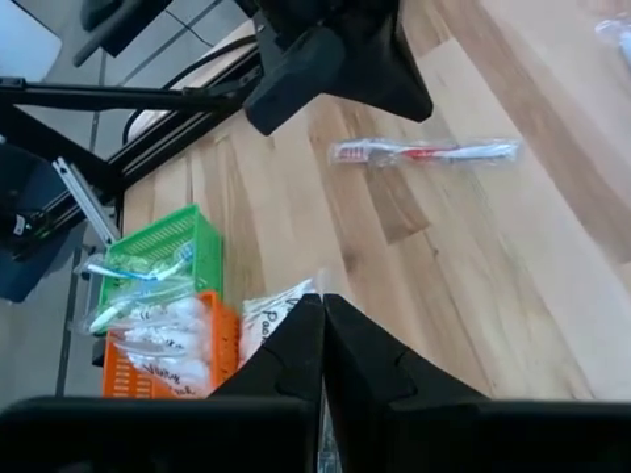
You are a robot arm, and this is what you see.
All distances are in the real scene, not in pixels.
Give me the direct distance from the spot at (12, 355) to the spot at (47, 22). -> 360.4 cm
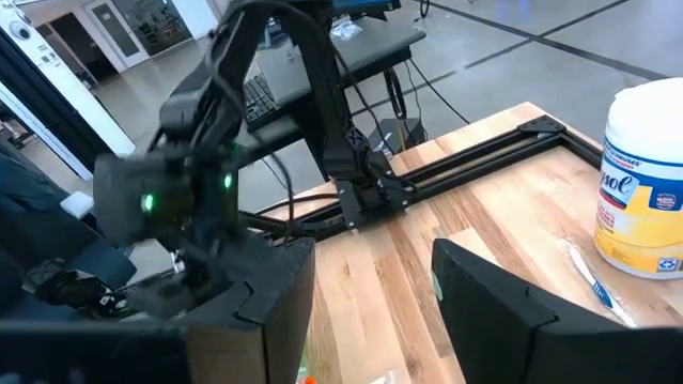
Give me the direct distance from the spot at (443, 233) to the spot at (82, 27). -> 622.9 cm
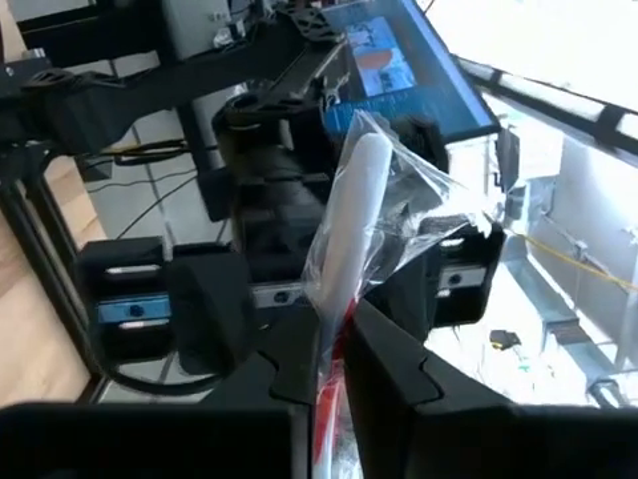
Give me the direct distance from the spot at (363, 209) to the spot at (524, 349). -> 446.8 cm
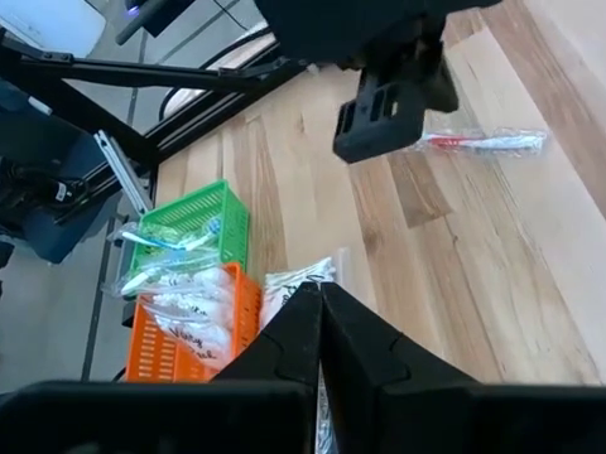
Give me the direct distance from the spot at (561, 120) to the spot at (588, 25). -> 9.4 cm
